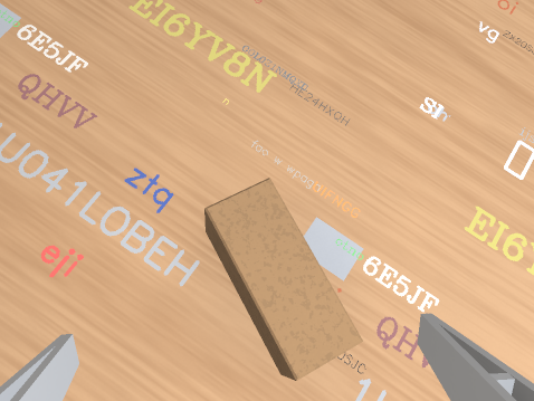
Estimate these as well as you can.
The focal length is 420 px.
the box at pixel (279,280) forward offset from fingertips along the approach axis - 0.044 meters
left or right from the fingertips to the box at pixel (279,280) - Right
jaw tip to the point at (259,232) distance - 0.055 meters
